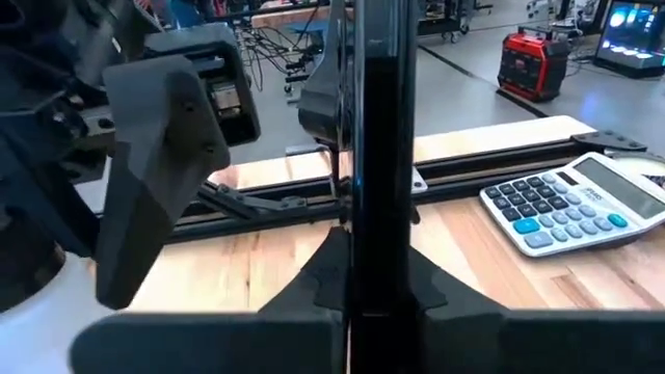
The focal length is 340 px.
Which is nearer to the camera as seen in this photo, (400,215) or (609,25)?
(400,215)

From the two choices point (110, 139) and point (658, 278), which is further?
point (658, 278)

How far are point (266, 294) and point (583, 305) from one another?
280 millimetres

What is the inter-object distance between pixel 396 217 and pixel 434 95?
277.7 centimetres

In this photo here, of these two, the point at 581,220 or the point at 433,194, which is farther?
the point at 433,194

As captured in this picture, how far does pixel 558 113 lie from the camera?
2.113 metres

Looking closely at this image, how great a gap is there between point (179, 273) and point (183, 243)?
0.051 meters

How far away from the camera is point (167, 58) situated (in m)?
0.119

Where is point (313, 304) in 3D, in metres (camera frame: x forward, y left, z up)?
(0.060, 0.003, -0.021)

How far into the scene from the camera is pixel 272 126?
7.868 feet

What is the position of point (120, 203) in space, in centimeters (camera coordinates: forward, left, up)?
(11.5, 7.2, -0.5)

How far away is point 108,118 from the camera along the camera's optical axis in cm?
11.7

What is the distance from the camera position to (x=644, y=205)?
0.320 meters

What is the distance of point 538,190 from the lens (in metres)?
0.380

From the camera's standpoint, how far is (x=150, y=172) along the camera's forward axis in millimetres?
118

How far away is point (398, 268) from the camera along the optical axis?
65mm

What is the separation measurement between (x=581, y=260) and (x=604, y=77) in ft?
9.975
